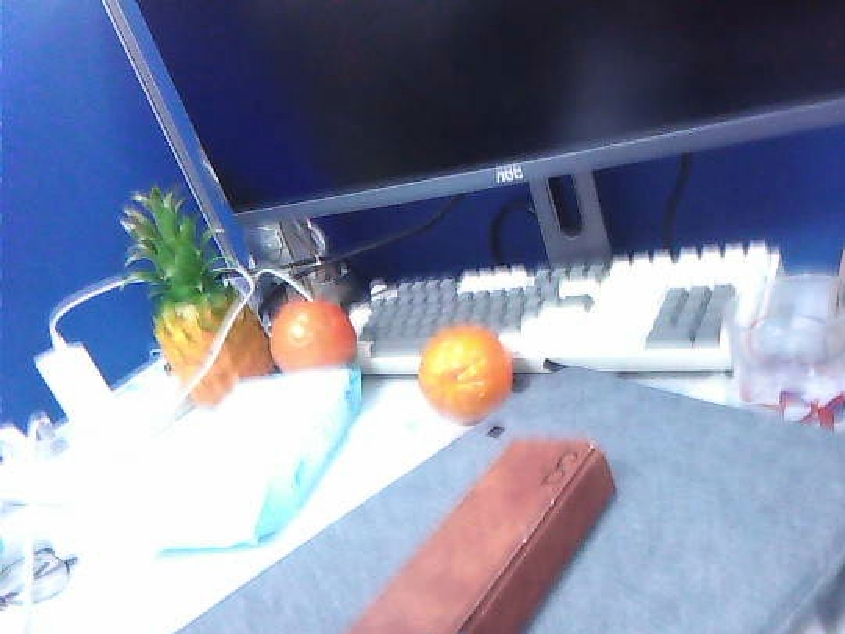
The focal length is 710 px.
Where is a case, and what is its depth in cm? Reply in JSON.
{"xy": [484, 564], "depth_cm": 32.6}
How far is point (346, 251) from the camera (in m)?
0.786
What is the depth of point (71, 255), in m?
0.793
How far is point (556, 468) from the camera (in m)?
0.374
